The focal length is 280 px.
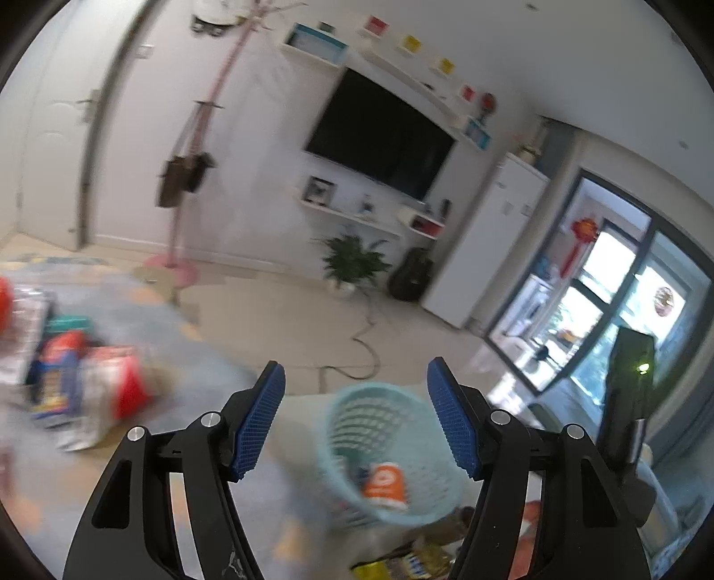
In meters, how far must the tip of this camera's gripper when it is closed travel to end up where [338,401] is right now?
0.288

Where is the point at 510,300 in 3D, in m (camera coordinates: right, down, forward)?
(1.470, 0.045, 2.312)

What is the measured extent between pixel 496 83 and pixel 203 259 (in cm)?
264.8

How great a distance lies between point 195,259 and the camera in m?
1.573

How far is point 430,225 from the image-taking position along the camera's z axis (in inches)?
82.89

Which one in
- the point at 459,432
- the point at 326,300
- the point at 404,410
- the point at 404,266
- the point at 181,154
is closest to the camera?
the point at 459,432

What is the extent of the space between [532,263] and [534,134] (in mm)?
1303

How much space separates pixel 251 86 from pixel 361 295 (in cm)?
171.2

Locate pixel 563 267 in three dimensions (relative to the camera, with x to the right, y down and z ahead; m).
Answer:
(2.573, -0.338, 2.678)

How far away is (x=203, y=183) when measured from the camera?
4.365 ft

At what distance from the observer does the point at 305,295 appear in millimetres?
1838

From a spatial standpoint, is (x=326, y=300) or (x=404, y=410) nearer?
(x=404, y=410)

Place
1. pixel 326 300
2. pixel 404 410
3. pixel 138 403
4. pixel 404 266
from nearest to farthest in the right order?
pixel 138 403, pixel 404 410, pixel 326 300, pixel 404 266

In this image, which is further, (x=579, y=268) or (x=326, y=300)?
(x=579, y=268)

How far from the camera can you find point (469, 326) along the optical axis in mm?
2567

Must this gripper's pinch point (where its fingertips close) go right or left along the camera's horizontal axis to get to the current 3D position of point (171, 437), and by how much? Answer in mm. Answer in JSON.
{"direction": "left", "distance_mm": 56}

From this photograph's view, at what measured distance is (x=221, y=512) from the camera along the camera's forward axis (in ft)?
0.133

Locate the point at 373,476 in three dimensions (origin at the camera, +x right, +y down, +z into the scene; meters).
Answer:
(0.033, 0.319, 0.409)

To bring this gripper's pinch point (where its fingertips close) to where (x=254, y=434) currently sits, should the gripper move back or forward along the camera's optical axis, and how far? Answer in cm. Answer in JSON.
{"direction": "back", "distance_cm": 5.4}

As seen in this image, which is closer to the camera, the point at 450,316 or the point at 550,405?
the point at 550,405

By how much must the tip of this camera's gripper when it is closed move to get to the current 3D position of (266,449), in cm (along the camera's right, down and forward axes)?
(-8.0, 10.5, 8.2)

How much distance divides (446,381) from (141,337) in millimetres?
295

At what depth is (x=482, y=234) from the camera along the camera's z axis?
2.055 metres

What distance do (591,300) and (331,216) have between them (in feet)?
10.372

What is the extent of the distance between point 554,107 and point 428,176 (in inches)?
60.06

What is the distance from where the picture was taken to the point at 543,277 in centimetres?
268.0

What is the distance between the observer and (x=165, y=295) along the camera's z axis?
0.881 metres
